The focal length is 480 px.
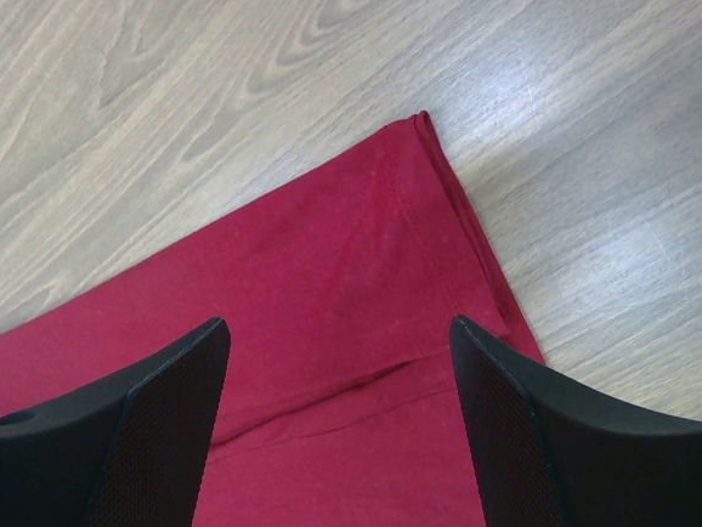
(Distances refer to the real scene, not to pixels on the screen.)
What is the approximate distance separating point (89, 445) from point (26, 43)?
317mm

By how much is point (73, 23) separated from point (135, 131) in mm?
72

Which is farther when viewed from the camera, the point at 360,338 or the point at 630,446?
the point at 360,338

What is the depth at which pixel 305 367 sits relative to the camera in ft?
0.928

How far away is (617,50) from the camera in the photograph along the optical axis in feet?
0.688

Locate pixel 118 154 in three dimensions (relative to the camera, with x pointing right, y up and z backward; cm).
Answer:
(-14.3, 6.7, -29.2)

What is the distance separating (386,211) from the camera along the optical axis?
251 mm

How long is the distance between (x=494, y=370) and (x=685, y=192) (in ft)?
0.574

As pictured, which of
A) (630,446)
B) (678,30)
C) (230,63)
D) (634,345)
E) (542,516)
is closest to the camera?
(630,446)

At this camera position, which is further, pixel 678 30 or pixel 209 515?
pixel 209 515

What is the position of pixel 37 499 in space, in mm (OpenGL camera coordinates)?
(-41, -31, -62)

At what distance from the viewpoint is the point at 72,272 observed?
322 mm

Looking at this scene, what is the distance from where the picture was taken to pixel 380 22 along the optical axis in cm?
23.4

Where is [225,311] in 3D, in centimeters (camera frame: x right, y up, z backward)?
(-7.7, -2.9, -29.3)

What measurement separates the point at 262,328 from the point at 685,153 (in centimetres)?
23.5

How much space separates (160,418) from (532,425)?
74 mm

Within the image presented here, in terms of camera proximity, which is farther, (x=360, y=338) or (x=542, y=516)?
(x=360, y=338)

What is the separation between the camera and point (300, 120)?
0.841 ft

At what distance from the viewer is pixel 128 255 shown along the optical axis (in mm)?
307

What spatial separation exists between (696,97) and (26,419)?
0.261m

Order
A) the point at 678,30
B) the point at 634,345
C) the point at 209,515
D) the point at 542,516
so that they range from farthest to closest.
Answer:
the point at 209,515
the point at 634,345
the point at 678,30
the point at 542,516

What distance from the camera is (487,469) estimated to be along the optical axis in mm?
111

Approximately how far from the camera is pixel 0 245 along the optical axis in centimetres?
33.5
